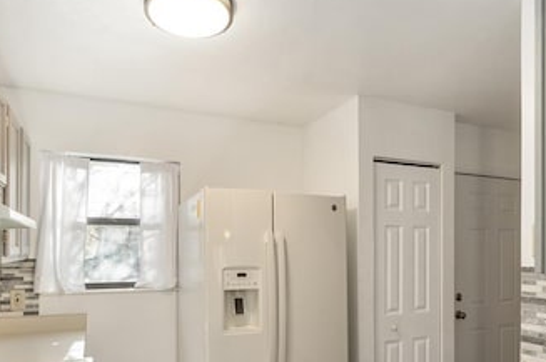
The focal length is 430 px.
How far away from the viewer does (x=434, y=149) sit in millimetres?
3065

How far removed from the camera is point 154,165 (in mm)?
3029

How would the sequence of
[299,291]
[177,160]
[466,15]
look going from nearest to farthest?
[466,15] → [299,291] → [177,160]

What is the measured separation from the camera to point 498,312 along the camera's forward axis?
3.31 m

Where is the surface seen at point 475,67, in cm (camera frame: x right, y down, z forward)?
(111, -60, 247)

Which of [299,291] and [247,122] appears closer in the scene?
[299,291]

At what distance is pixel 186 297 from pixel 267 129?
1.47 m

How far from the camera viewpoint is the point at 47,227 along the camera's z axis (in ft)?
8.91

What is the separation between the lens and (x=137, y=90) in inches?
112

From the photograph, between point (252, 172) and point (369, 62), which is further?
point (252, 172)

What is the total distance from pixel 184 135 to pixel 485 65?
196 cm

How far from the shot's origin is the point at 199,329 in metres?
2.34

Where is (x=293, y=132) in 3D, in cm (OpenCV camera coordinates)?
(16, -35, 353)

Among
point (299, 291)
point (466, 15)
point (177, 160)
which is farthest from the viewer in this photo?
point (177, 160)

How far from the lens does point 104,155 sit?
9.65 feet

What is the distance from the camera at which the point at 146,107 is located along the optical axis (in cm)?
312

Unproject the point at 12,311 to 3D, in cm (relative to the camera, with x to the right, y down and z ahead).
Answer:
(-164, 83, 260)

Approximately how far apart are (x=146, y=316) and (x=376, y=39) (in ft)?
7.28

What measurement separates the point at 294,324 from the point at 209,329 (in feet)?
1.60

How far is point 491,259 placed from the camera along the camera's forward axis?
3371 millimetres

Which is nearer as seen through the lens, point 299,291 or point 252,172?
point 299,291

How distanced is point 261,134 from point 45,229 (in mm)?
1660

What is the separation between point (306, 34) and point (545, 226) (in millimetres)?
1361
